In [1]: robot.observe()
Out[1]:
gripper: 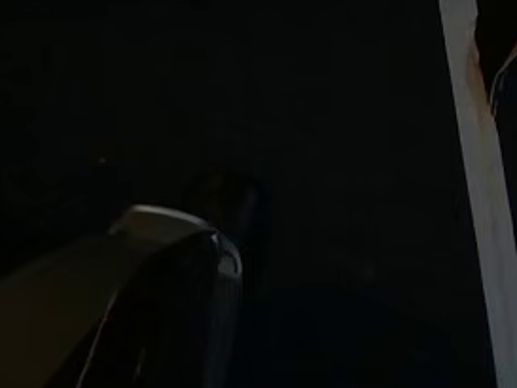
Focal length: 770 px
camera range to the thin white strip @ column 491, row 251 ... 25 inches
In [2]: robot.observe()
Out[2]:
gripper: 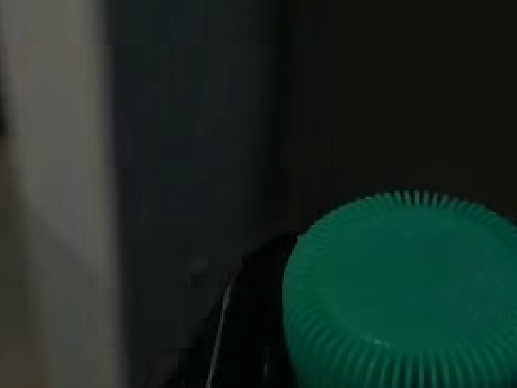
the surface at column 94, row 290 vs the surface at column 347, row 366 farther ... the surface at column 94, row 290
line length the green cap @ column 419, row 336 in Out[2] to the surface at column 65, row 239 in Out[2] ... 22 inches
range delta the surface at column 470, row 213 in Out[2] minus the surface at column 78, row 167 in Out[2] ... -18 inches
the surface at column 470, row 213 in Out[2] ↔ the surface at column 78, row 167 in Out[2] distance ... 19 inches
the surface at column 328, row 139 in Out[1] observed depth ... 26 inches
